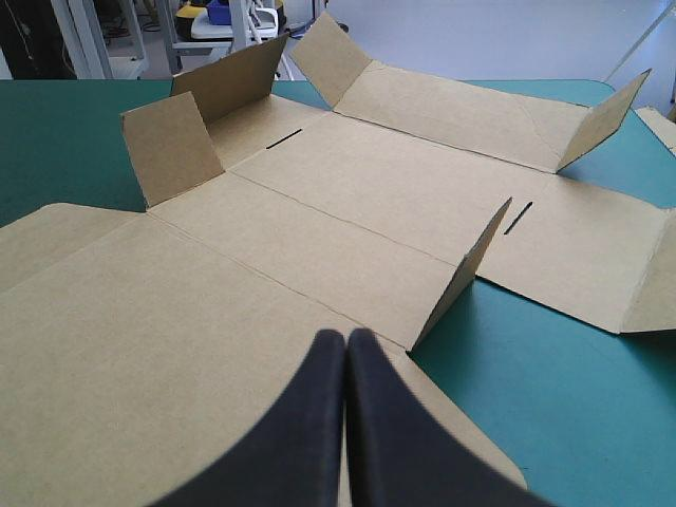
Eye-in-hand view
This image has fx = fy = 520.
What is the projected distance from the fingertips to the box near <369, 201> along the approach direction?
36.3 cm.
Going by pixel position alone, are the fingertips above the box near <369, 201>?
No.
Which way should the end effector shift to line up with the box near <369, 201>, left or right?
Right.
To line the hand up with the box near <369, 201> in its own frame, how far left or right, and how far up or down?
Right by 2.8 cm, then down by 7.5 cm.
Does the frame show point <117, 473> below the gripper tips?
Yes.
